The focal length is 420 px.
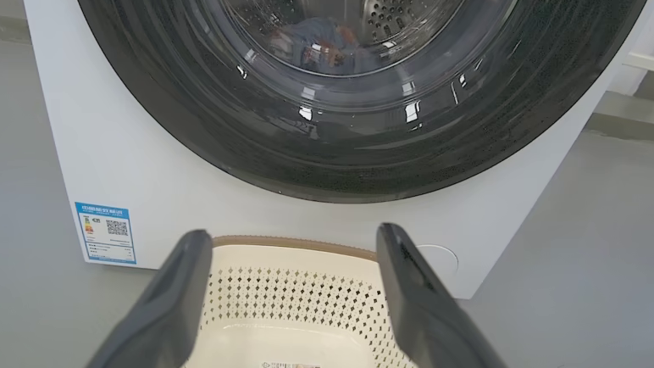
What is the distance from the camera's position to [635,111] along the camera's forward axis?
54.47 inches

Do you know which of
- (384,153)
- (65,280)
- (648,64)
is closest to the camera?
(384,153)

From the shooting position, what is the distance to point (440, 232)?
552 millimetres

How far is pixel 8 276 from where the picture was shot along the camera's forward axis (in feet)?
1.767

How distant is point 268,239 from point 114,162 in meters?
0.200

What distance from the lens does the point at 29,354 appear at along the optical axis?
18.49 inches

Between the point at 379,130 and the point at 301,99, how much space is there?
0.283 feet

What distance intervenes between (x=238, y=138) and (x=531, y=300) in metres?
0.565

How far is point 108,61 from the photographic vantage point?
1.164 ft

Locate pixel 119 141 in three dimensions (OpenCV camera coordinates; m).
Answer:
(-0.230, -0.046, 0.438)

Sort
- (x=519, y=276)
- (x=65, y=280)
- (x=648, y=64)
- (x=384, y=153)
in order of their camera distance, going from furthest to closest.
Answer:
1. (x=648, y=64)
2. (x=519, y=276)
3. (x=65, y=280)
4. (x=384, y=153)

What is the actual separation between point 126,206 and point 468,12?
1.437 ft

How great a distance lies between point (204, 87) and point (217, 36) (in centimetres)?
5.1

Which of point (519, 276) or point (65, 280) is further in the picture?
point (519, 276)

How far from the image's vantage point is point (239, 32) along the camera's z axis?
0.392 meters

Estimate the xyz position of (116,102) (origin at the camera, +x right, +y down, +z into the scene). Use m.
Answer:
(-0.218, -0.084, 0.410)

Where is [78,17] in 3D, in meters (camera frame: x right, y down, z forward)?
(-0.231, -0.154, 0.359)

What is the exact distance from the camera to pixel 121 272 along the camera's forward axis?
0.584m

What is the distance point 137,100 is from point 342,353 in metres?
0.400

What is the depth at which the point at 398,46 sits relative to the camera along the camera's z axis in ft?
1.360

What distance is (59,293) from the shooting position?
53.6 centimetres

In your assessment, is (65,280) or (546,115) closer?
(546,115)

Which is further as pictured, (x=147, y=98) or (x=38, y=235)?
(x=38, y=235)
